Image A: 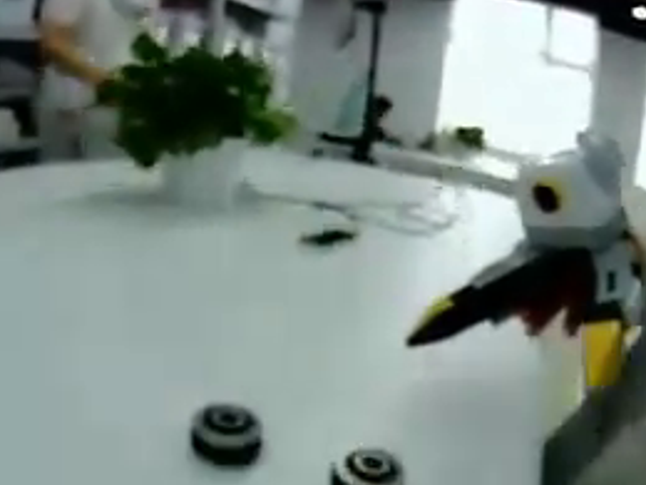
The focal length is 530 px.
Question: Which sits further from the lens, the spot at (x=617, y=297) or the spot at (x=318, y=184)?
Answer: The spot at (x=318, y=184).

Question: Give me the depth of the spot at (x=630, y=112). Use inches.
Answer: Roughly 183in.

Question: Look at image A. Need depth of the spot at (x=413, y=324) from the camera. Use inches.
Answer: Roughly 18in.

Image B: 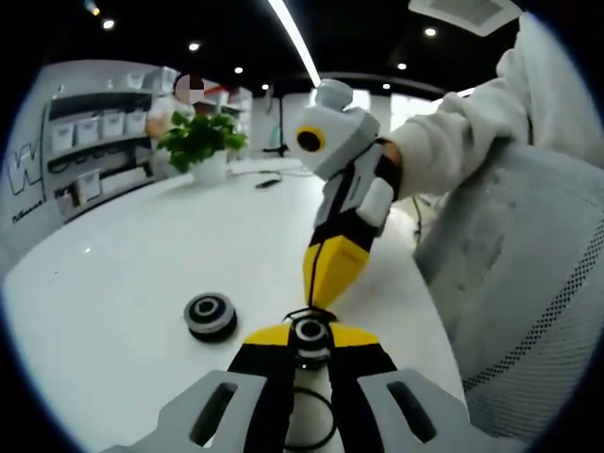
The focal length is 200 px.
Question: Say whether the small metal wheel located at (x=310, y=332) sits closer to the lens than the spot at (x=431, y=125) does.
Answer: Yes.

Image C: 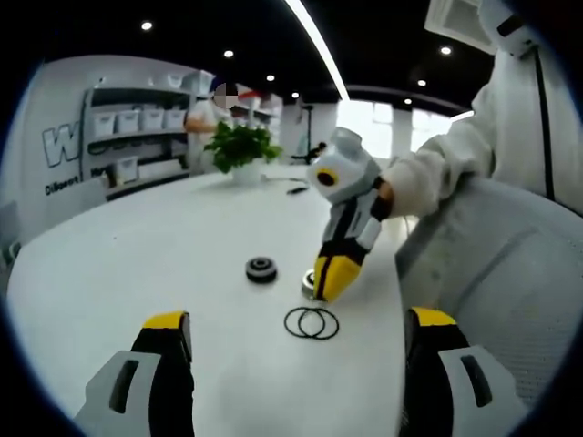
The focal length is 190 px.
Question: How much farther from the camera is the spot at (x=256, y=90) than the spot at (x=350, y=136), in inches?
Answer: Roughly 137in.

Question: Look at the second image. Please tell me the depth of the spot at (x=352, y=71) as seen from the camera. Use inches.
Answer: Roughly 131in.

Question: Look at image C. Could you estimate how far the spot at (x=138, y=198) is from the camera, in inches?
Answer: Roughly 26in.

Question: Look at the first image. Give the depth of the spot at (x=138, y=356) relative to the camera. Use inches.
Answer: Roughly 12in.

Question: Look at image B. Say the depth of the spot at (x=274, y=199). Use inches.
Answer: Roughly 19in.

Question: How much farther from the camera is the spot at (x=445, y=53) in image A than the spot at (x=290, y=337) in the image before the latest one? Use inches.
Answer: 197in.

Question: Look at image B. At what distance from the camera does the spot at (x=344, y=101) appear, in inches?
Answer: Roughly 6in.

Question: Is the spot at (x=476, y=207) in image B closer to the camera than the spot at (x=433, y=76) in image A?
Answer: Yes.

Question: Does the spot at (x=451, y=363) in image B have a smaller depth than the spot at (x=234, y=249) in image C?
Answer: Yes.

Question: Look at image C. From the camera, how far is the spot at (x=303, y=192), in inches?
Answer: Roughly 30in.

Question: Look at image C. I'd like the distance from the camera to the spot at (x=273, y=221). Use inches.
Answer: Roughly 18in.

